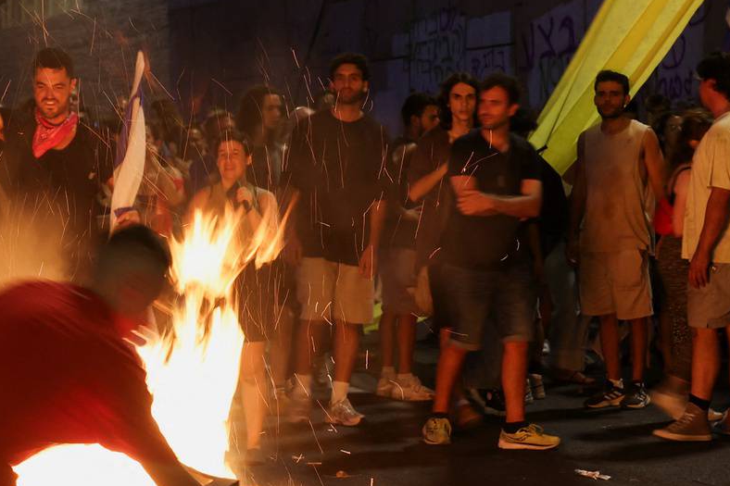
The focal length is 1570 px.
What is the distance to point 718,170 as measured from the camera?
867 centimetres

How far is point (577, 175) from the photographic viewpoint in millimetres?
10756

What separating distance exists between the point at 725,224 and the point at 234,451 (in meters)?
3.07

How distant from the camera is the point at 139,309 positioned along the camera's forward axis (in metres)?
3.69

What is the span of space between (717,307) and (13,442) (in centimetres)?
593

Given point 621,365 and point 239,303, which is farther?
point 621,365

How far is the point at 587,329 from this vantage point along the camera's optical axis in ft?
39.0

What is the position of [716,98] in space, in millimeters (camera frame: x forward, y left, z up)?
(8852, -1955, 804)

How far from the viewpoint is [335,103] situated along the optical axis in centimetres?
989

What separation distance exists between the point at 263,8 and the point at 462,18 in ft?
18.2

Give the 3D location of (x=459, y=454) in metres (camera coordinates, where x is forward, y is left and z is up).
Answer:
(9.10, -0.55, -1.23)

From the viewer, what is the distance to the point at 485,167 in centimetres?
908

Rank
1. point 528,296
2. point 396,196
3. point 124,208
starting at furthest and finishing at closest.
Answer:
point 396,196 > point 528,296 > point 124,208

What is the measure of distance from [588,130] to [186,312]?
3.19 metres

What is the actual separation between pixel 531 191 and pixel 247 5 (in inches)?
637

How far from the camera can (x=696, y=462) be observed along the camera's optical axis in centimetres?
878

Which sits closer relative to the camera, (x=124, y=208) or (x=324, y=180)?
(x=124, y=208)

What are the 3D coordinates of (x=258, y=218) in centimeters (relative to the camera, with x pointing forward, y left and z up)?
(966, 66, 15)

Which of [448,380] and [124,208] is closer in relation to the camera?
[124,208]

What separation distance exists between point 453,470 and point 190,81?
18039mm

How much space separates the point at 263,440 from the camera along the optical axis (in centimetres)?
959

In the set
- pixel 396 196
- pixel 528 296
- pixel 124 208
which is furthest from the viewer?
pixel 396 196

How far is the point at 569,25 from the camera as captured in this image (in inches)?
686
